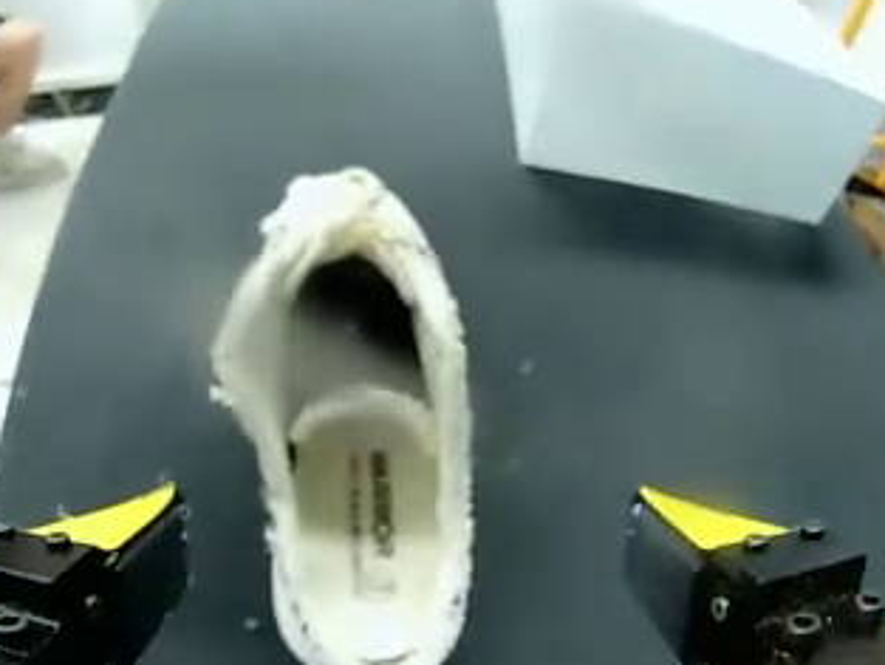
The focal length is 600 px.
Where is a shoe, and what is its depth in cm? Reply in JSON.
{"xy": [340, 369], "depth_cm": 23.4}
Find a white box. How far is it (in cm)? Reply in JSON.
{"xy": [668, 72], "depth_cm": 36.5}
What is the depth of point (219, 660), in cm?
20.6
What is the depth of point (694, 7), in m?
0.368
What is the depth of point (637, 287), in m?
0.374
